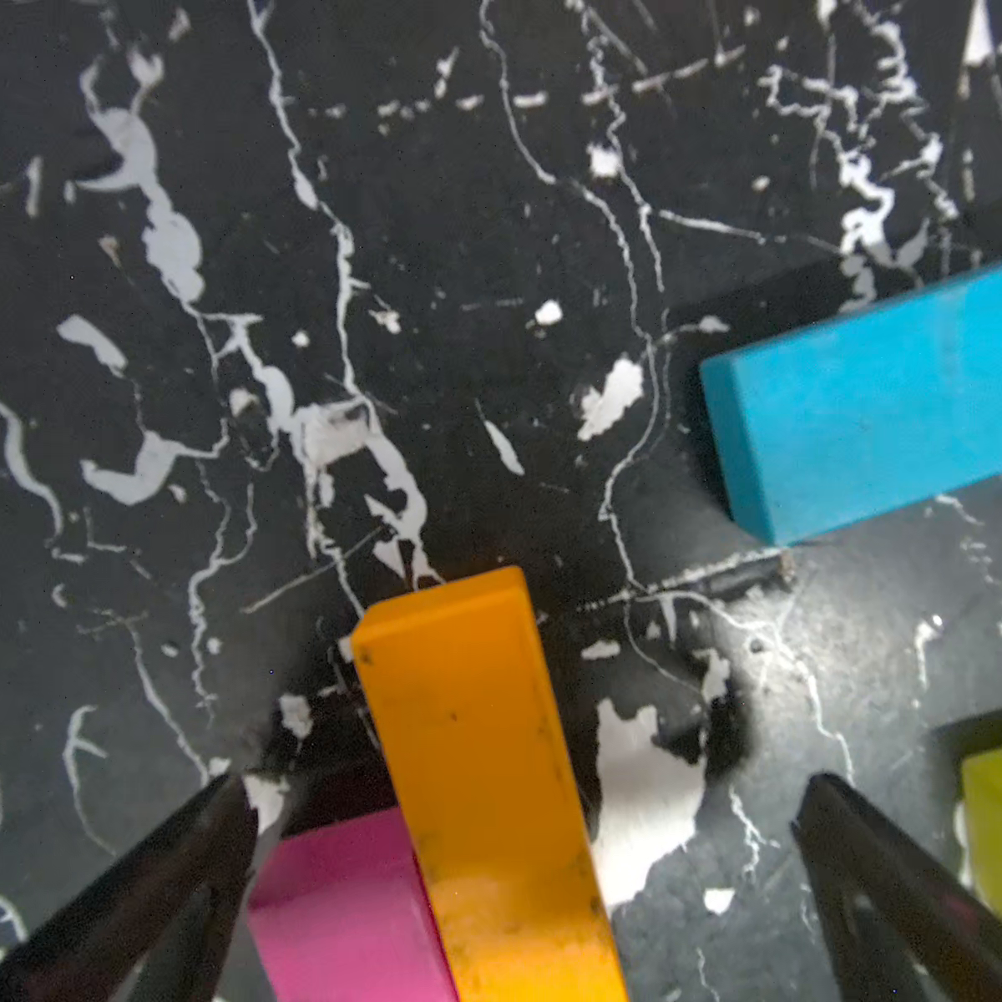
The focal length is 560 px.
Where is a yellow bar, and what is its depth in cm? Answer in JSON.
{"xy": [447, 645], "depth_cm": 8.7}
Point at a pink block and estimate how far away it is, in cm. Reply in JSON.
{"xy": [342, 923], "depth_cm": 9.3}
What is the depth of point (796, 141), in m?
0.092
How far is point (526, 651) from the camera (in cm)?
8.7
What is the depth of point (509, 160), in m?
0.090
